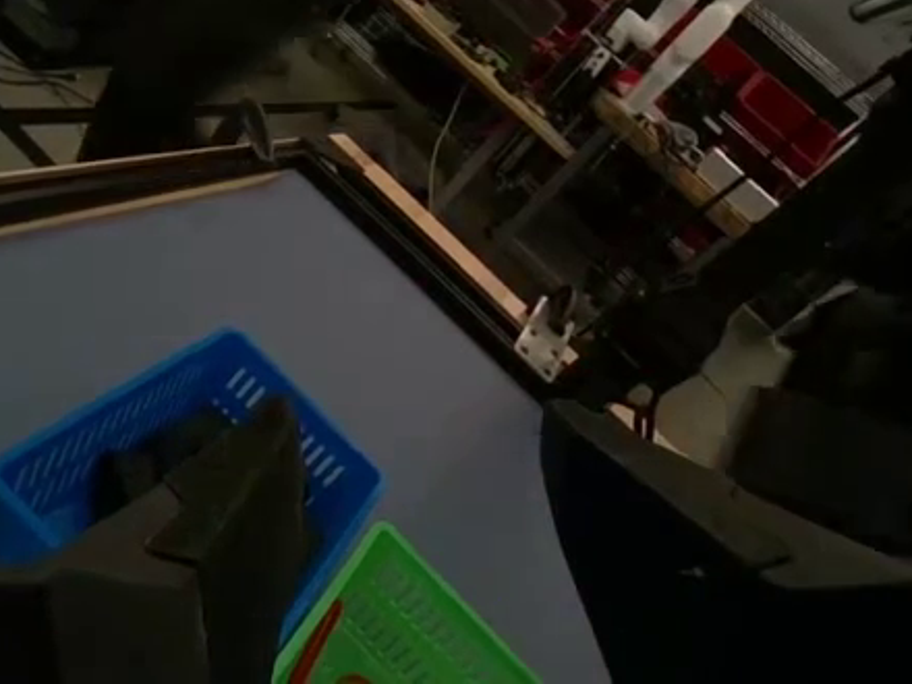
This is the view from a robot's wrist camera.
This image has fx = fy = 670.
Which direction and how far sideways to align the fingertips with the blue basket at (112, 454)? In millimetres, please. 120 mm left
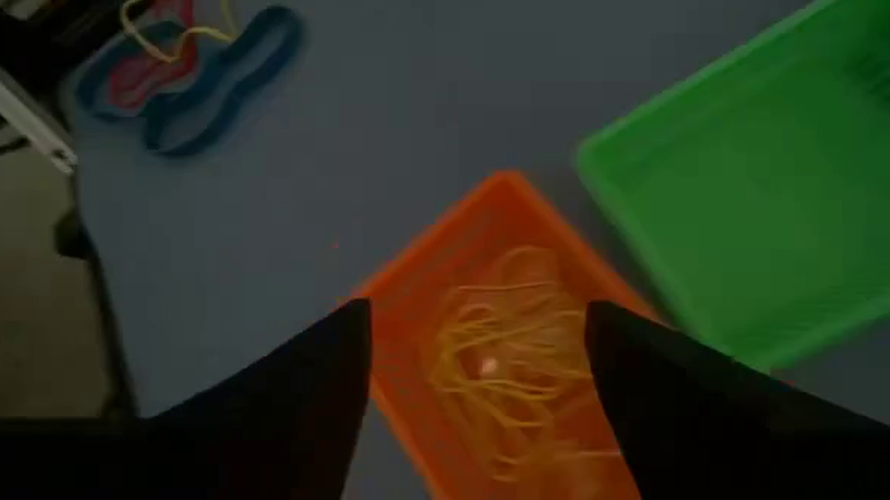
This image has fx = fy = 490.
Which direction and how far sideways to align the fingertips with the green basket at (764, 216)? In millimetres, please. 150 mm right
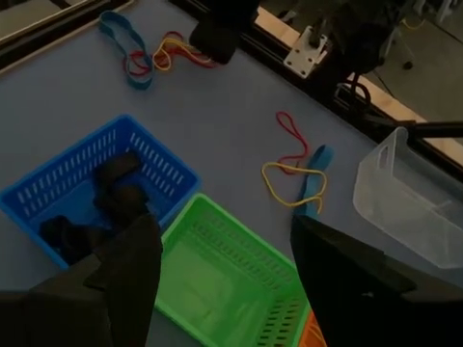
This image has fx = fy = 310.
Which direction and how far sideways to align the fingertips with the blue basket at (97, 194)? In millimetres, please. 119 mm left
